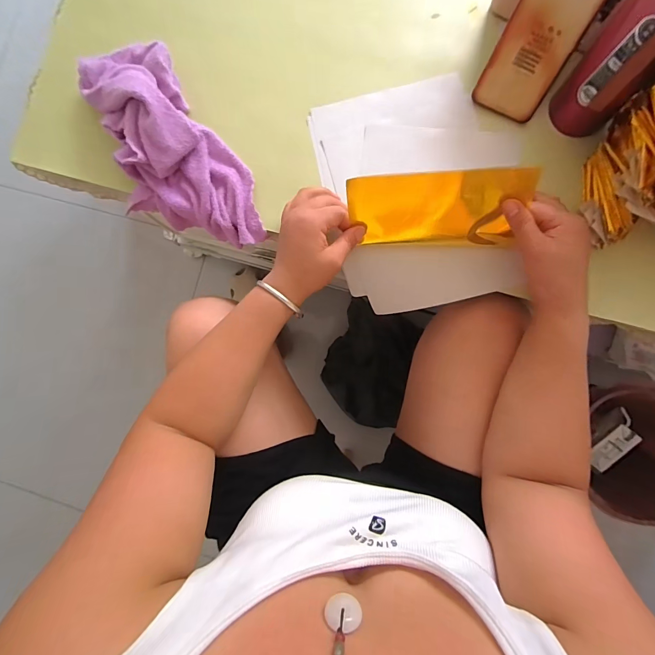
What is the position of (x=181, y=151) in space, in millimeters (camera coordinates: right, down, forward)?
(-180, -216, 434)

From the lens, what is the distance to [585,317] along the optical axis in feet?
1.132

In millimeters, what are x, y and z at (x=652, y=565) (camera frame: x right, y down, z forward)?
(860, 630, 936)

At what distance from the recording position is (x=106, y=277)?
127.1 centimetres

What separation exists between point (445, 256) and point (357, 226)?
0.113 metres

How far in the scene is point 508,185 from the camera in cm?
36.1

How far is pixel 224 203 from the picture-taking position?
0.448 metres

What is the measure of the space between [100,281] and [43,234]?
0.814 feet

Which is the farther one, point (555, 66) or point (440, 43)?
point (440, 43)

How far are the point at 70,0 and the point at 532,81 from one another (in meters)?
0.625

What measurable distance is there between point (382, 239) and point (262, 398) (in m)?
0.246

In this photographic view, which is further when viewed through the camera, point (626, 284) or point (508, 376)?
point (626, 284)

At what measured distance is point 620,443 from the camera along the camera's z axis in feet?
2.204

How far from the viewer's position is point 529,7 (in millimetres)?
368

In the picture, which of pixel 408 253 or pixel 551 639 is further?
pixel 408 253

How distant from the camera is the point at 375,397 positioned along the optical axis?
0.742 metres

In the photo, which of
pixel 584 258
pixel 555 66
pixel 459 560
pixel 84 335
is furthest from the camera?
pixel 84 335

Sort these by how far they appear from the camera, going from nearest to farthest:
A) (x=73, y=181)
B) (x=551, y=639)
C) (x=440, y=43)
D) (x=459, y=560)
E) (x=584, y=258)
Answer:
(x=551, y=639) → (x=459, y=560) → (x=584, y=258) → (x=440, y=43) → (x=73, y=181)

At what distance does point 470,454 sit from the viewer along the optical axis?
1.368 ft

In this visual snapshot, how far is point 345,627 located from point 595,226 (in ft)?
1.448

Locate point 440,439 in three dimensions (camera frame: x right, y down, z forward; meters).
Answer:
(0.140, 0.139, 0.437)

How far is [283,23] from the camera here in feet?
1.573

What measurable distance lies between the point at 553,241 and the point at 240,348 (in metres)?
0.334
